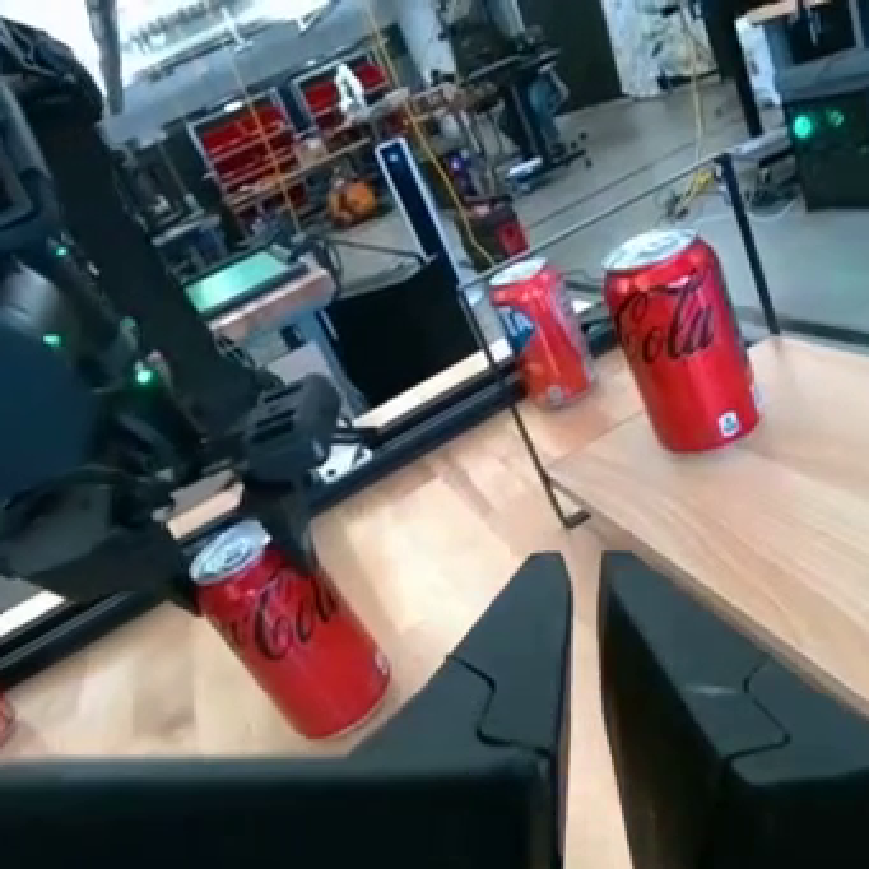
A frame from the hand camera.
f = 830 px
Query: Should the gripper move right or left so that it ends up closer to the red can at (x=671, y=309)?
Result: Right.
Query: So, are my fingers currently left of the silver lid at (x=653, y=245)? True or false?
Result: True.
